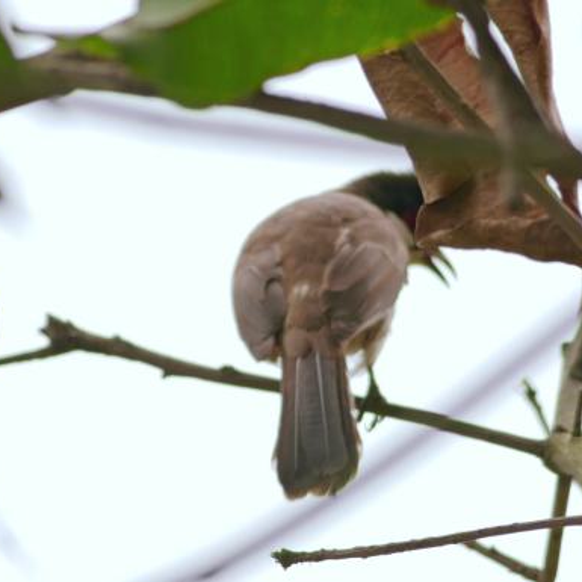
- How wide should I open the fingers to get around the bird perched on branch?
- 0.09 m.
